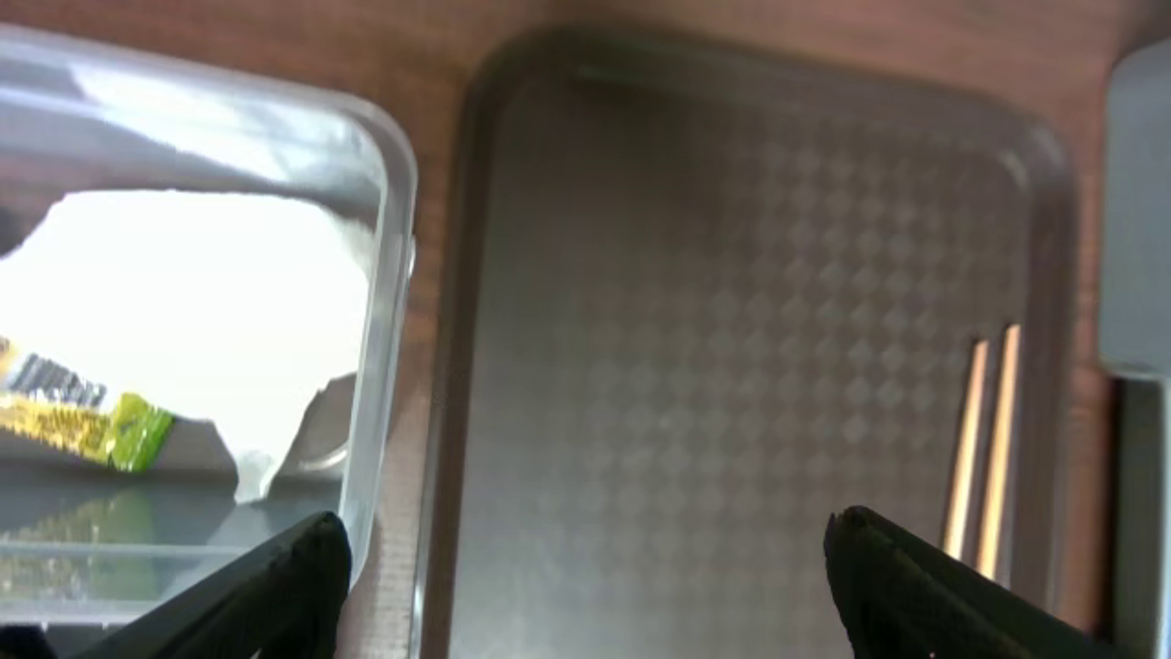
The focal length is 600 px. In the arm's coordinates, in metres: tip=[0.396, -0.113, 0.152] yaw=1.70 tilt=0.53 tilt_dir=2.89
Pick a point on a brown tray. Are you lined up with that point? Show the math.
Brown tray: pixel (758, 227)
Spot straight below the gripper: (507, 421)
Offset right in the picture: about 0.112 m
Offset up in the picture: about 0.086 m
Picture right, in the arm's axes = (cos(yaw), sin(yaw)) = (cos(1.70), sin(1.70)) = (-0.129, 0.992)
Picture up, in the arm's axes = (-sin(yaw), cos(yaw)) = (-0.992, -0.129)
Move = offset right * picture right + offset up * picture up = 0.112 * (-0.129, 0.992) + 0.086 * (-0.992, -0.129) = (-0.100, 0.100) m
Target = tip + move = (0.396, -0.113) + (-0.100, 0.100) = (0.296, -0.013) m
Length of the move = sqrt((-0.100)^2 + 0.100^2) = 0.141 m
Lined up (within 0.02 m)? 0.141 >= 0.02, so no
